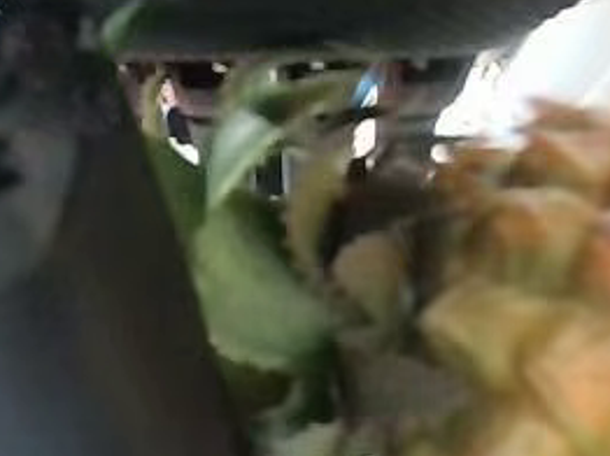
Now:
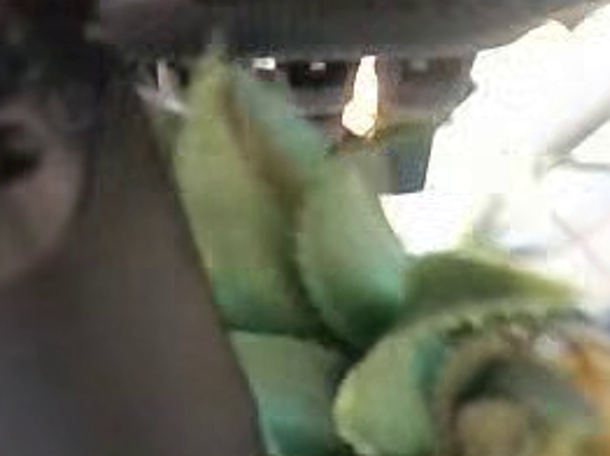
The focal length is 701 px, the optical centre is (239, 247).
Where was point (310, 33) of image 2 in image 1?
on the gripper
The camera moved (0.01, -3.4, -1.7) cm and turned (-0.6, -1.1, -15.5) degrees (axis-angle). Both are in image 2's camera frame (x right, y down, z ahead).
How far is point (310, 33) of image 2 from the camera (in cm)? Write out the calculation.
Same point in image 1: it moves with the camera, so can't triangulate
Depth by eye ~ 6.2 cm
